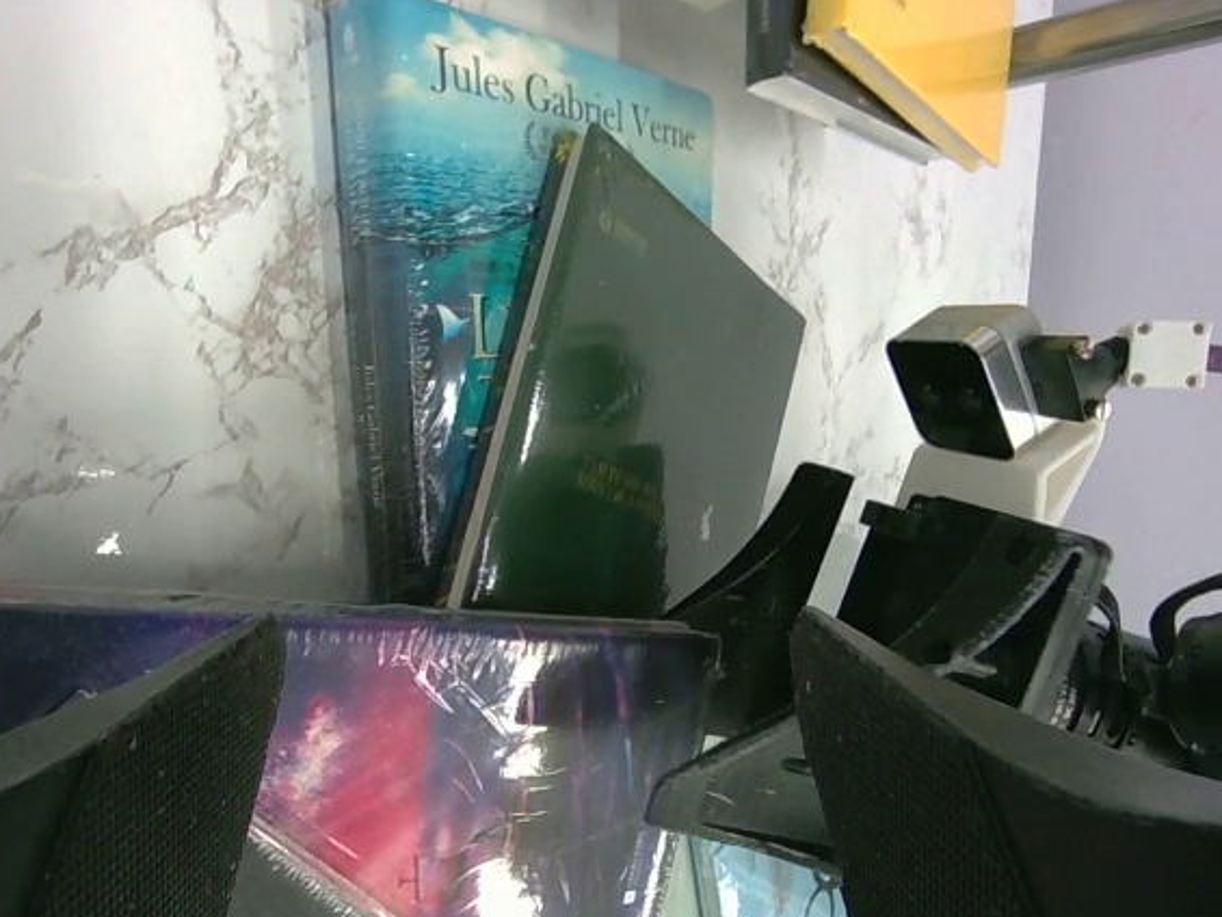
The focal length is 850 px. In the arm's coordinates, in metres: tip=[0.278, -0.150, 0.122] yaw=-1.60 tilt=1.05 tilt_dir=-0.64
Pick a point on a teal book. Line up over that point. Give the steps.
Teal book: at (455, 104)
Going straight down, the gripper lands at: (234, 564)
Error right in the image ≈ 0.052 m
Error up in the image ≈ 0.127 m
Image right, in the arm's axes = (cos(yaw), sin(yaw)) = (cos(-1.60), sin(-1.60)) = (-0.029, -1.000)
Image up, in the arm's axes = (-sin(yaw), cos(yaw)) = (1.000, -0.029)
Move = error right · image right + error up · image up = 0.052 · (-0.029, -1.000) + 0.127 · (1.000, -0.029) = (0.125, -0.056) m
Goal = tip + move = (0.278, -0.150) + (0.125, -0.056) = (0.403, -0.206) m
Length of the move = √(0.125² + (-0.056)²) = 0.137 m
Lined up already (within 0.02 m)? 0.137 ≥ 0.02, so no
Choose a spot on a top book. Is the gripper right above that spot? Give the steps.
Top book: at (931, 52)
Going straight down, the gripper lands at: (234, 564)
Error right in the image ≈ 0.205 m
Error up in the image ≈ 0.166 m
Image right, in the arm's axes = (cos(yaw), sin(yaw)) = (cos(-1.60), sin(-1.60)) = (-0.029, -1.000)
Image up, in the arm's axes = (-sin(yaw), cos(yaw)) = (1.000, -0.029)
Move = error right · image right + error up · image up = 0.205 · (-0.029, -1.000) + 0.166 · (1.000, -0.029) = (0.160, -0.210) m
Goal = tip + move = (0.278, -0.150) + (0.160, -0.210) = (0.438, -0.360) m
Length of the move = √(0.160² + (-0.210)²) = 0.264 m
Lined up (within 0.02 m)? 0.264 ≥ 0.02, so no
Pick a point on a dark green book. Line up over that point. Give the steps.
Dark green book: at (647, 366)
Going straight down, the gripper lands at: (234, 564)
Error right in the image ≈ 0.124 m
Error up in the image ≈ 0.059 m
Image right, in the arm's axes = (cos(yaw), sin(yaw)) = (cos(-1.60), sin(-1.60)) = (-0.029, -1.000)
Image up, in the arm's axes = (-sin(yaw), cos(yaw)) = (1.000, -0.029)
Move = error right · image right + error up · image up = 0.124 · (-0.029, -1.000) + 0.059 · (1.000, -0.029) = (0.055, -0.126) m
Goal = tip + move = (0.278, -0.150) + (0.055, -0.126) = (0.333, -0.276) m
Length of the move = √(0.055² + (-0.126)²) = 0.137 m
Lined up already (within 0.02 m)? 0.137 ≥ 0.02, so no
